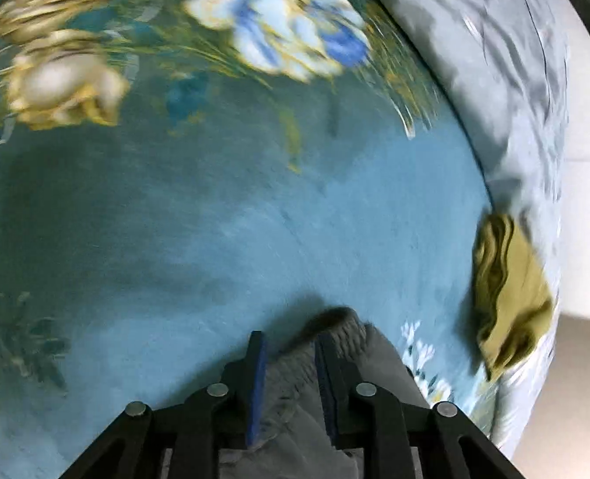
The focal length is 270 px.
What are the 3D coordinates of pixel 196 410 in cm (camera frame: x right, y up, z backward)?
(-2.7, -4.6, -5.9)

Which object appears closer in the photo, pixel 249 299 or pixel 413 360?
pixel 249 299

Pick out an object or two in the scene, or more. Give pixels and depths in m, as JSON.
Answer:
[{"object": "blanket", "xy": [157, 232], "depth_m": 0.162}]

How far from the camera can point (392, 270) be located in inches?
10.61

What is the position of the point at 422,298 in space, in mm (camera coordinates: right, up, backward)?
(157, -69, -298)

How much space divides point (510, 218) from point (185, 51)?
0.519 meters

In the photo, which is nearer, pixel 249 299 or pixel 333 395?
pixel 333 395

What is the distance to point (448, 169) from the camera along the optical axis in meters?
0.338

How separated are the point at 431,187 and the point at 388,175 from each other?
0.282 ft

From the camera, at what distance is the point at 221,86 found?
185 mm

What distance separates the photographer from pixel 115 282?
14.6 cm

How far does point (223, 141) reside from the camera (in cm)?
18.6

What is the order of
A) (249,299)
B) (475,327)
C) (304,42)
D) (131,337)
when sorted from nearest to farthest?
(131,337), (249,299), (304,42), (475,327)

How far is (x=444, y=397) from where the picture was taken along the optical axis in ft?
1.128

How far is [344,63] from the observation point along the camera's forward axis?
0.815 feet

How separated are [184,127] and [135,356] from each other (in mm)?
165

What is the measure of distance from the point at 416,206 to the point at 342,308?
0.507ft

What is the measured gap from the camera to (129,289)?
15.0 centimetres
